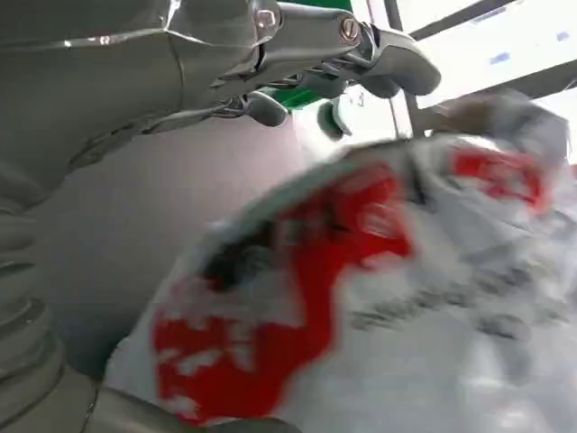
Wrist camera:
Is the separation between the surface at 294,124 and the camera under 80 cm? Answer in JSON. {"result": true}
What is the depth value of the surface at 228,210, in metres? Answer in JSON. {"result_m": 0.37}
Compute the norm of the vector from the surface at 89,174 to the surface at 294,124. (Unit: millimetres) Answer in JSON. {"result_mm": 282}
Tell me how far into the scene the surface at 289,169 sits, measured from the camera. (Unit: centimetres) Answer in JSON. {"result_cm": 47}
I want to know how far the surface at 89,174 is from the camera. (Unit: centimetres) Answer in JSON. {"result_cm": 27}
